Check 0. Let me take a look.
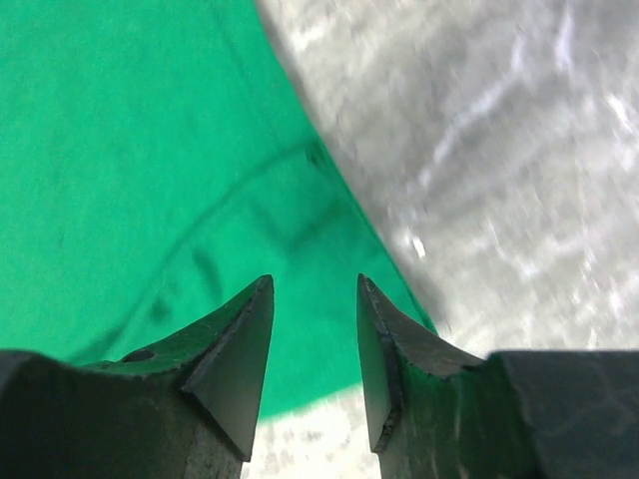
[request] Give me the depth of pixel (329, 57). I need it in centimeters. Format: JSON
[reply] {"estimate_cm": 14.2}
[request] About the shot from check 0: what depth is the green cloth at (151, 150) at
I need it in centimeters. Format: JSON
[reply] {"estimate_cm": 15.9}
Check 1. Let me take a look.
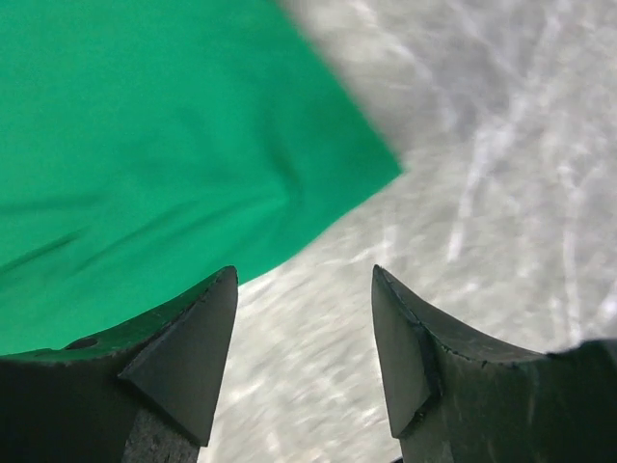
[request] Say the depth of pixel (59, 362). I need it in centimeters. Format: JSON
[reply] {"estimate_cm": 5.2}
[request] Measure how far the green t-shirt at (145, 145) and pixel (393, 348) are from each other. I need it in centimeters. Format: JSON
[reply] {"estimate_cm": 16.8}
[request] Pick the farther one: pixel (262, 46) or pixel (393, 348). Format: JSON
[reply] {"estimate": "pixel (262, 46)"}
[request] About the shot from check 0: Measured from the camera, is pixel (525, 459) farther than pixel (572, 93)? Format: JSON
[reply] {"estimate": false}
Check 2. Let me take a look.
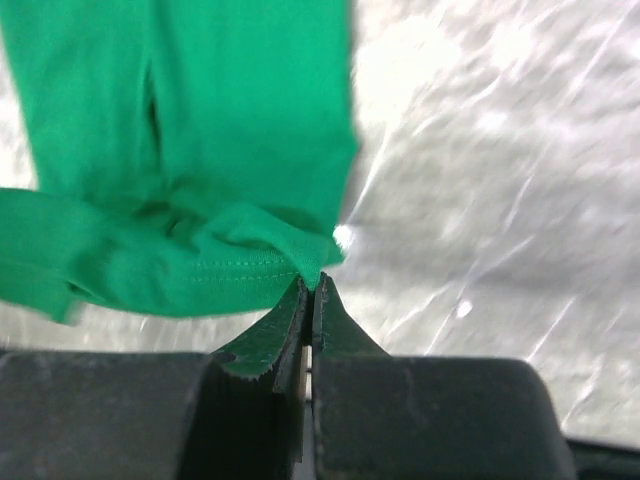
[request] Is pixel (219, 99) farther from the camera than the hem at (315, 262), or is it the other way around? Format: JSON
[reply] {"estimate": "pixel (219, 99)"}
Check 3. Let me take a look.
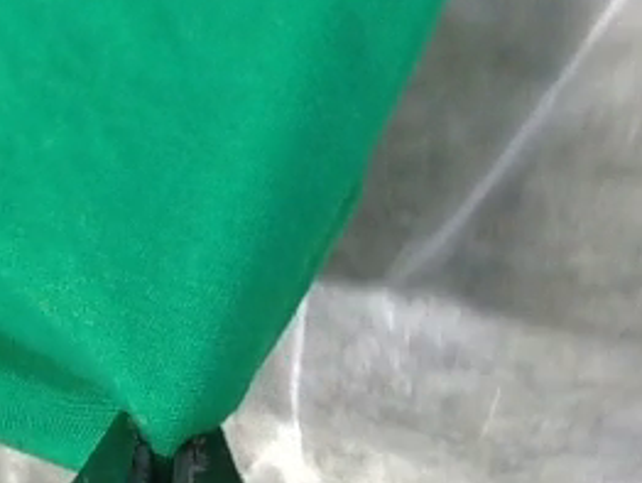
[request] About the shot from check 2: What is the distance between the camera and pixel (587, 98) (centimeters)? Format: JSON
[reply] {"estimate_cm": 18.6}
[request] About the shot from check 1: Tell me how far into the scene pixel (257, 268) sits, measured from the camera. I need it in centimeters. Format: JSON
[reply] {"estimate_cm": 23.3}
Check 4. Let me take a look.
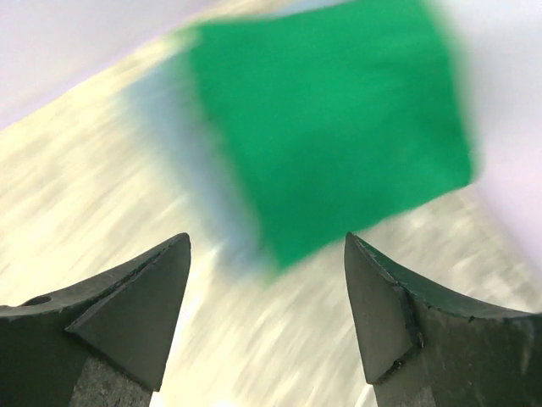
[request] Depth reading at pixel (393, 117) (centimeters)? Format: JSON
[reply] {"estimate_cm": 31.6}
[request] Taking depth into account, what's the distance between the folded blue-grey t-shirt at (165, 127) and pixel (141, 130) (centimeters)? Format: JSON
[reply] {"estimate_cm": 2.1}
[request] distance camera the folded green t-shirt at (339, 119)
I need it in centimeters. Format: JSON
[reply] {"estimate_cm": 30.8}
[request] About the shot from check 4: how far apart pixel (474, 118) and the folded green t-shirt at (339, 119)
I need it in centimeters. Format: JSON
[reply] {"estimate_cm": 13.9}
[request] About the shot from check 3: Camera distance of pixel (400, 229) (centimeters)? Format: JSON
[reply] {"estimate_cm": 21.2}
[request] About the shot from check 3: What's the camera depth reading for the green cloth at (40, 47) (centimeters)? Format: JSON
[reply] {"estimate_cm": 21.3}
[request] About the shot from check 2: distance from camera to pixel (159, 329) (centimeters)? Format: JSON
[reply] {"estimate_cm": 27.1}
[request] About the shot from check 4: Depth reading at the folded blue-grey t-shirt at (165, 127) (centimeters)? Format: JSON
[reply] {"estimate_cm": 30.3}
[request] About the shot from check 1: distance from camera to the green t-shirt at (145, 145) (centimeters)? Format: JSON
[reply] {"estimate_cm": 20.1}
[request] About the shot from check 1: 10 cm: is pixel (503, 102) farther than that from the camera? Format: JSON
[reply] {"estimate": true}
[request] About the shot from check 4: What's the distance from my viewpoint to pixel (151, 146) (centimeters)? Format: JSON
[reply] {"estimate_cm": 30.0}
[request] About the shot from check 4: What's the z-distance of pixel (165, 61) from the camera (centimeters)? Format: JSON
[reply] {"estimate_cm": 31.3}
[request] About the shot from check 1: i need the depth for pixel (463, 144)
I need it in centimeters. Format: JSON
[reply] {"estimate_cm": 21.7}
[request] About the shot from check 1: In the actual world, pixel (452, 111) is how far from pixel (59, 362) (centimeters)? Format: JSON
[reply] {"estimate_cm": 21.0}
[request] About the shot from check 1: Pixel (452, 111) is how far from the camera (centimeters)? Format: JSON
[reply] {"estimate_cm": 21.0}
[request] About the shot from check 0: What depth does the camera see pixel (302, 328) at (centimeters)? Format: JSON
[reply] {"estimate_cm": 19.5}
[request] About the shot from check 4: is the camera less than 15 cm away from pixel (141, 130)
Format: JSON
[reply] {"estimate": false}
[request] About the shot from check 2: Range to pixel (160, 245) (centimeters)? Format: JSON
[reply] {"estimate_cm": 16.6}
